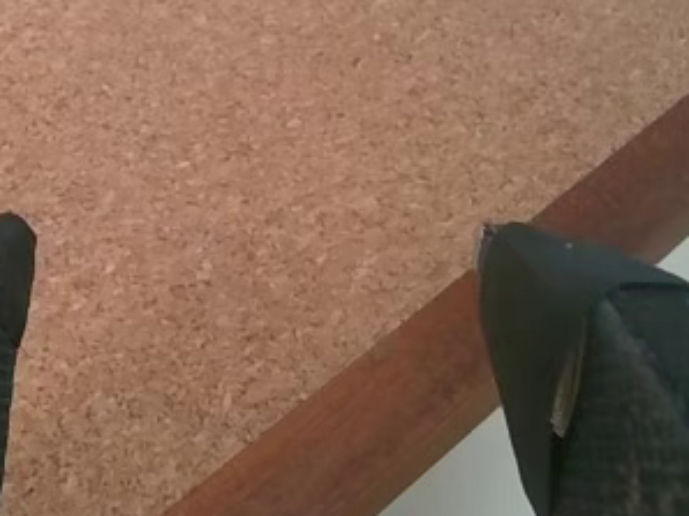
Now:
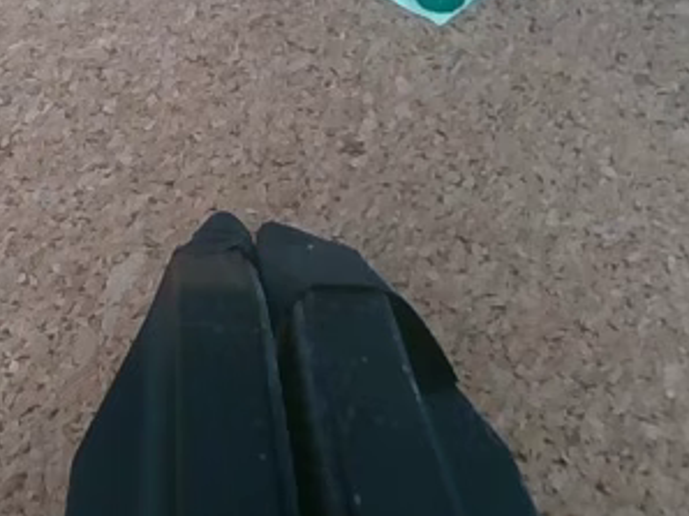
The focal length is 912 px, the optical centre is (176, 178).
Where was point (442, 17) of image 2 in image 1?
out of view
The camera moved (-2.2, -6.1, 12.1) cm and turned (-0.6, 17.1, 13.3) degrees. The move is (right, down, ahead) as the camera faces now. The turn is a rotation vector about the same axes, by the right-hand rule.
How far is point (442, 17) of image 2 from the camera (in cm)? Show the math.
Match in image 1: out of view, so can't triangulate
Estimated depth: about 13.3 cm
